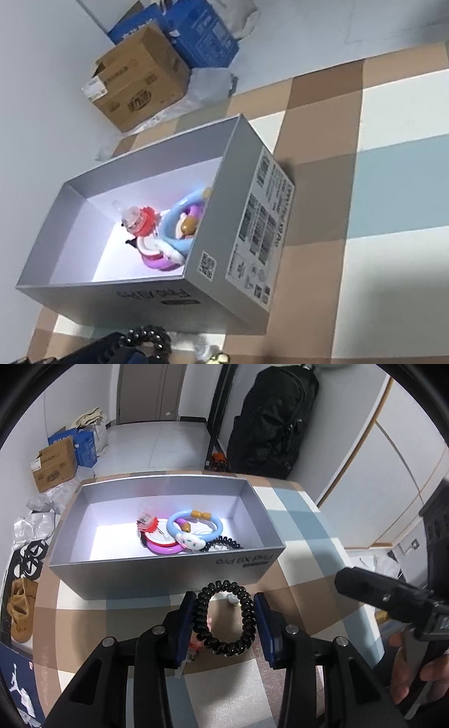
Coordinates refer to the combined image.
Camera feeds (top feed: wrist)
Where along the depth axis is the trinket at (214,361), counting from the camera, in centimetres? 18.7 cm.
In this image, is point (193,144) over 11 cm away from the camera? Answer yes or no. Yes.
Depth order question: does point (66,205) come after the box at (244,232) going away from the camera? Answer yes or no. Yes.
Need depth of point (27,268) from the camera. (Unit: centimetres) 26.8 cm.
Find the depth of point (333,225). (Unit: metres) 0.205 m.
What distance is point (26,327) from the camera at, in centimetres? 97.5 cm.
